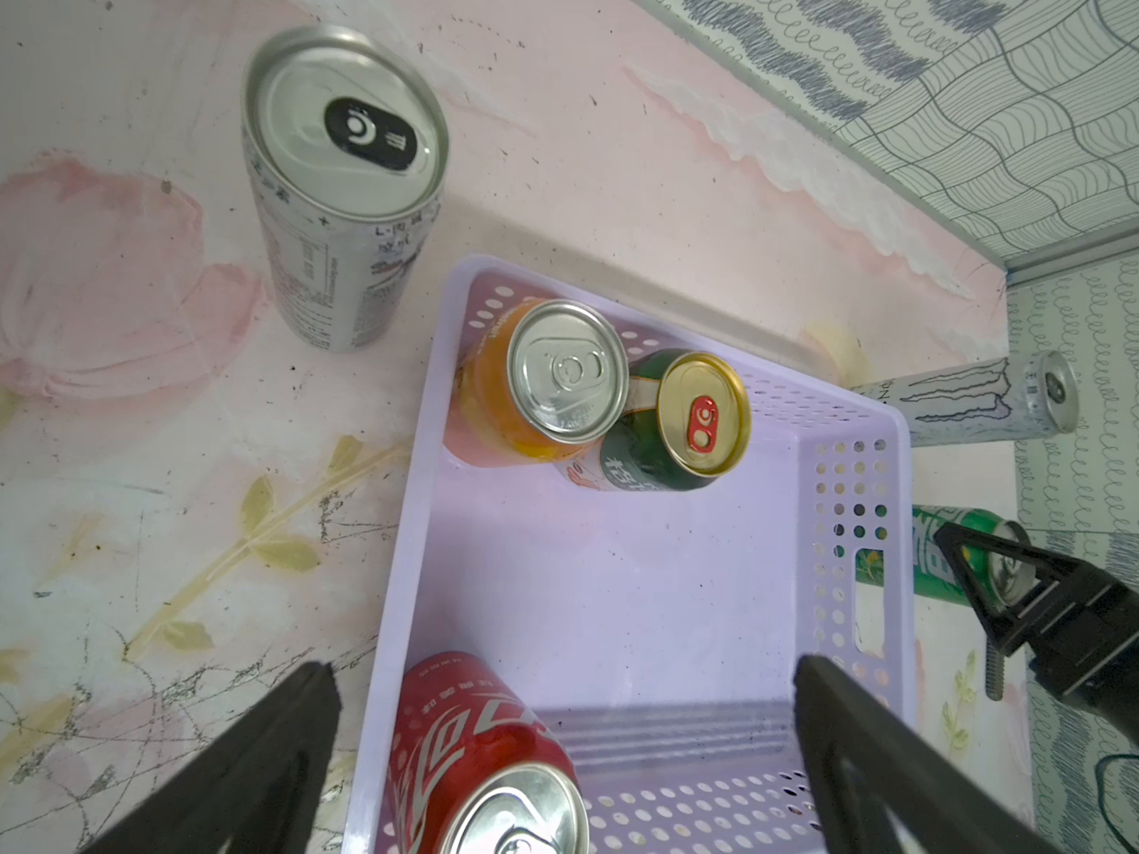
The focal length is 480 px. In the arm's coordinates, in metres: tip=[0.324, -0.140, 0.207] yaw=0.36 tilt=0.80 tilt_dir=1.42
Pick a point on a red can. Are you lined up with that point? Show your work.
Red can: at (480, 769)
Where the gripper would land, going straight down: (408, 584)
Gap right in the image ≈ 0.010 m
Gap up in the image ≈ -0.045 m
Image right, in the arm's axes = (cos(yaw), sin(yaw)) = (cos(0.36), sin(0.36)) = (0.936, 0.352)
Image up, in the arm's axes = (-sin(yaw), cos(yaw)) = (-0.352, 0.936)
Move = gap right × image right + gap up × image up = 0.010 × (0.936, 0.352) + (-0.045) × (-0.352, 0.936) = (0.025, -0.039) m
Target = tip + move = (0.324, -0.140) + (0.025, -0.039) = (0.349, -0.179) m
Length of the move = √(0.025² + (-0.039)²) = 0.046 m
Lined up (within 0.02 m)? 0.046 ≥ 0.02, so no
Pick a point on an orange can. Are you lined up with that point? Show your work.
Orange can: at (542, 381)
Where the gripper would land, going straight down: (408, 584)
Gap right in the image ≈ 0.026 m
Gap up in the image ≈ 0.081 m
Image right, in the arm's axes = (cos(yaw), sin(yaw)) = (cos(0.36), sin(0.36)) = (0.936, 0.352)
Image up, in the arm's axes = (-sin(yaw), cos(yaw)) = (-0.352, 0.936)
Move = gap right × image right + gap up × image up = 0.026 × (0.936, 0.352) + 0.081 × (-0.352, 0.936) = (-0.004, 0.085) m
Target = tip + move = (0.324, -0.140) + (-0.004, 0.085) = (0.320, -0.055) m
Length of the move = √((-0.004)² + 0.085²) = 0.085 m
Lined up (within 0.02 m)? 0.085 ≥ 0.02, so no
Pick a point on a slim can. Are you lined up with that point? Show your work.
Slim can: at (1002, 398)
Where the gripper would land, going straight down: (408, 584)
Gap right in the image ≈ 0.371 m
Gap up in the image ≈ 0.109 m
Image right, in the arm's axes = (cos(yaw), sin(yaw)) = (cos(0.36), sin(0.36)) = (0.936, 0.352)
Image up, in the arm's axes = (-sin(yaw), cos(yaw)) = (-0.352, 0.936)
Move = gap right × image right + gap up × image up = 0.371 × (0.936, 0.352) + 0.109 × (-0.352, 0.936) = (0.309, 0.233) m
Target = tip + move = (0.324, -0.140) + (0.309, 0.233) = (0.633, 0.093) m
Length of the move = √(0.309² + 0.233²) = 0.387 m
Lined up (within 0.02 m)? 0.387 ≥ 0.02, so no
